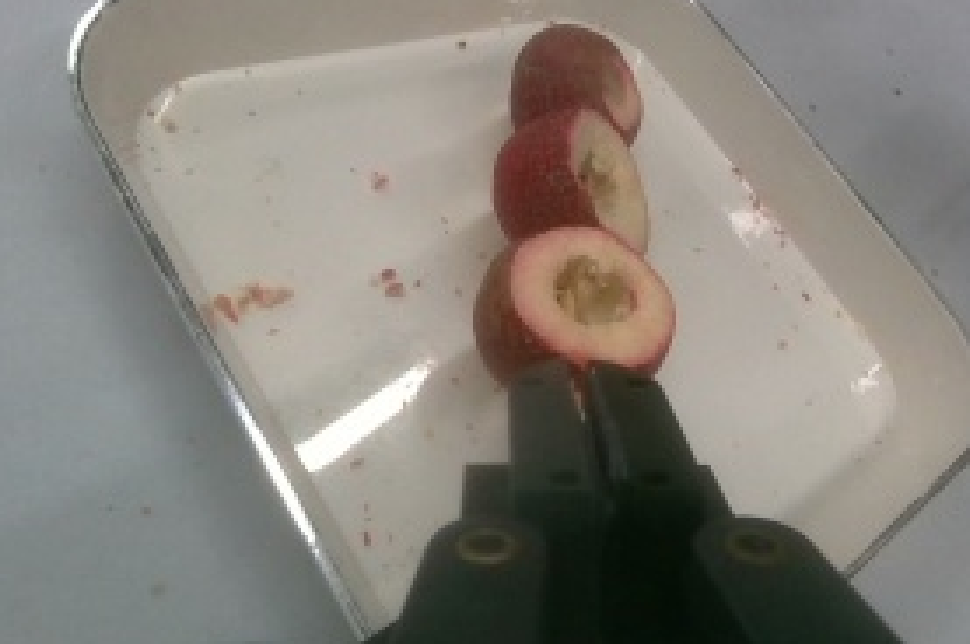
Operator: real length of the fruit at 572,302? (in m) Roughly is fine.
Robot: About 0.03 metres.
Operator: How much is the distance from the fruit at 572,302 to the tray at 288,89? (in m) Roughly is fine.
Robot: About 0.09 metres.
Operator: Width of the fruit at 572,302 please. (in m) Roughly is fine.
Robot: About 0.02 metres.
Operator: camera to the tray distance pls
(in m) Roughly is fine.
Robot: About 0.15 metres.
